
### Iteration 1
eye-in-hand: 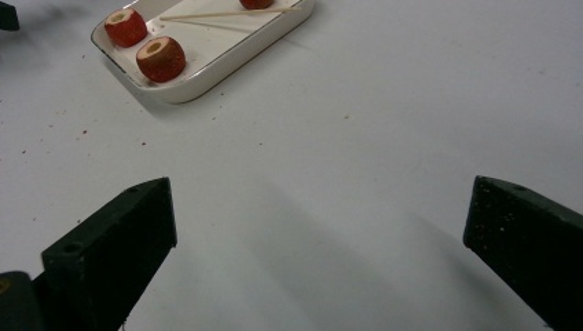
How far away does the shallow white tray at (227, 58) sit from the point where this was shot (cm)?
18.4
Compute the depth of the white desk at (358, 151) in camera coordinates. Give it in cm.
14.1
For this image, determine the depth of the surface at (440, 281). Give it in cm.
10.2

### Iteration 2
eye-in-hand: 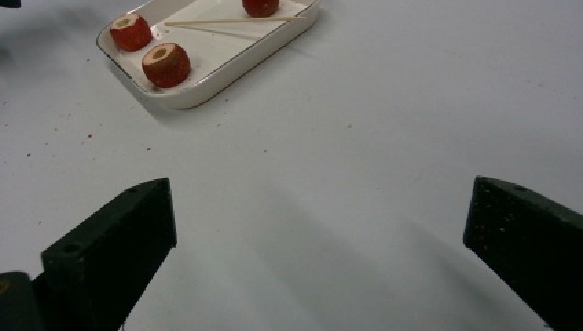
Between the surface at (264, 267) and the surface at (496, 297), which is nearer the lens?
surface at (496, 297)

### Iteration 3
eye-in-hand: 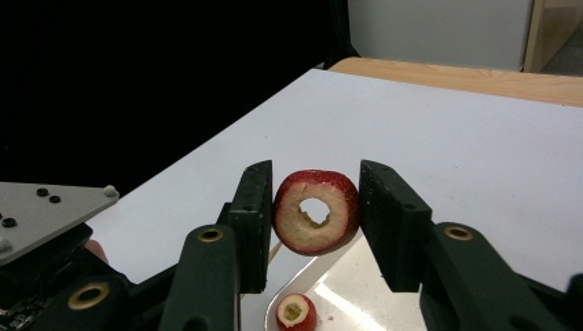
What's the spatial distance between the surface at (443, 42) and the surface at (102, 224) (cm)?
151.2
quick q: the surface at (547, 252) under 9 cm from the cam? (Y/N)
N
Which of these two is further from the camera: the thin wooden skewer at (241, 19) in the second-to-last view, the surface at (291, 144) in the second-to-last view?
thin wooden skewer at (241, 19) in the second-to-last view

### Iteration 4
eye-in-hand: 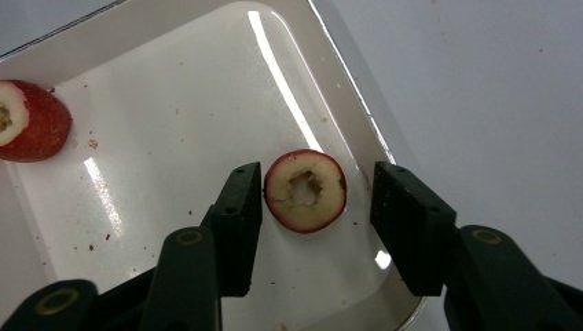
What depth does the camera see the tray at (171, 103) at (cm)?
12.5

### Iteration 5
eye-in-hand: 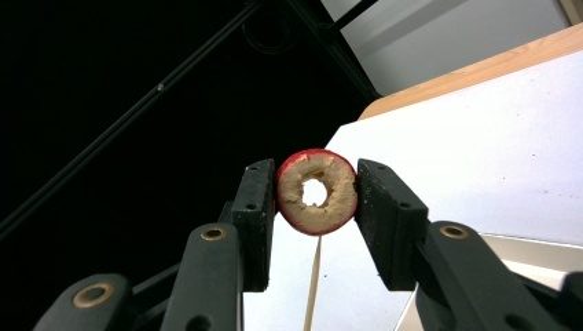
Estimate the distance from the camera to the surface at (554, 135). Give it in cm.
23.7

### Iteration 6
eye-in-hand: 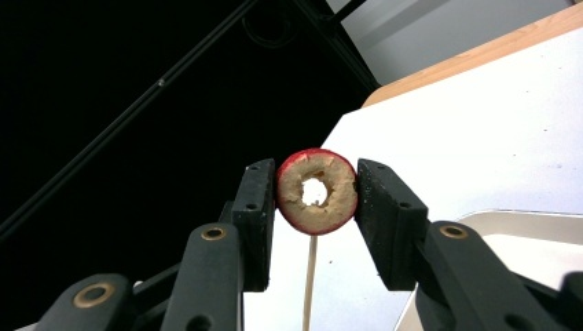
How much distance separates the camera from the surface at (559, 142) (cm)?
21.4
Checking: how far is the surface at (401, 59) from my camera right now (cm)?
154.3
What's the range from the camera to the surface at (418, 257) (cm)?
6.9
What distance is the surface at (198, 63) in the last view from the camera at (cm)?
117.2
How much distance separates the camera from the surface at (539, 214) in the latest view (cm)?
17.0
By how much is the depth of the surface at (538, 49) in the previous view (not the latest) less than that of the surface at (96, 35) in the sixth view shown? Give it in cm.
65.5
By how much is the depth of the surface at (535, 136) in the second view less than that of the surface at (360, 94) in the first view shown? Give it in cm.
3.1
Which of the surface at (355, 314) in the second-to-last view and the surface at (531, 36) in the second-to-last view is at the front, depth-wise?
surface at (355, 314) in the second-to-last view
